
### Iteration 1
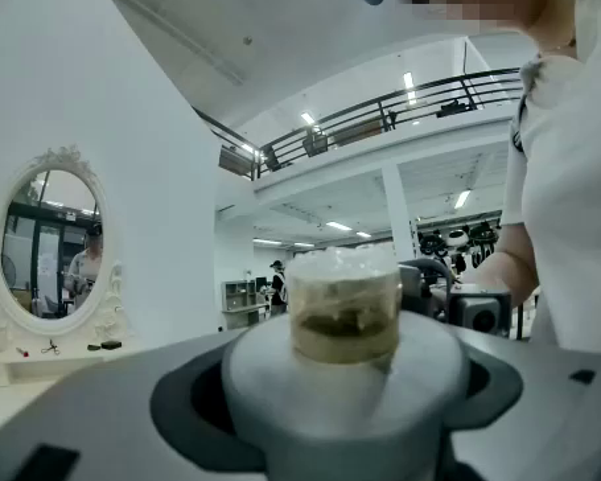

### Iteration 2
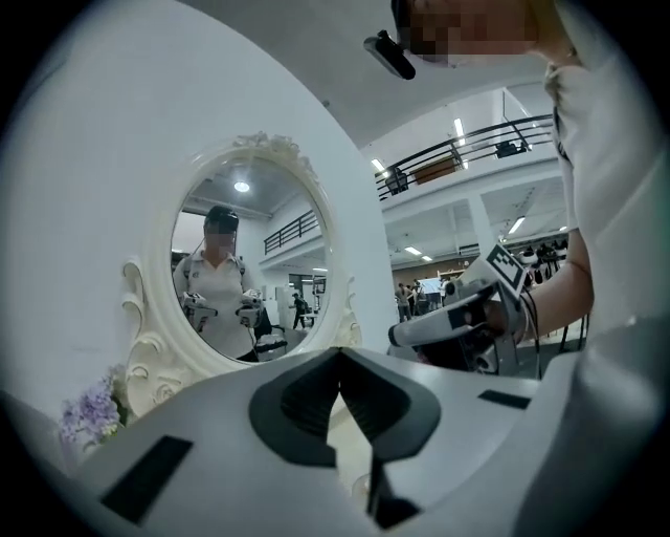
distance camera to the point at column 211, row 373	21 centimetres.
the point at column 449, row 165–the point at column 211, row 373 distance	393 centimetres.
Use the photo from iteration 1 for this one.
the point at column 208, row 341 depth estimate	9 centimetres.
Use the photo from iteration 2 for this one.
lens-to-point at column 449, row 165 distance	237 centimetres.
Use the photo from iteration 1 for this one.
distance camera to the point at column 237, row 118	423 centimetres.
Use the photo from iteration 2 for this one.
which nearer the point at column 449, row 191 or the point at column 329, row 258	The point at column 329, row 258.
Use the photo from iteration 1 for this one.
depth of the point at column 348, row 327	7 centimetres.
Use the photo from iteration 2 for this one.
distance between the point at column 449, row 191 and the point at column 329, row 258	271 centimetres.
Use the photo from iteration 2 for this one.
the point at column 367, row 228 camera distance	81 centimetres.
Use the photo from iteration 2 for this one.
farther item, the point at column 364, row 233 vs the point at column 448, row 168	The point at column 448, row 168.
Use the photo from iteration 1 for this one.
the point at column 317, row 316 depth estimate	7 centimetres.
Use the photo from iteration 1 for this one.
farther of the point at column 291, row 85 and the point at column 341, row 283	The point at column 291, row 85.
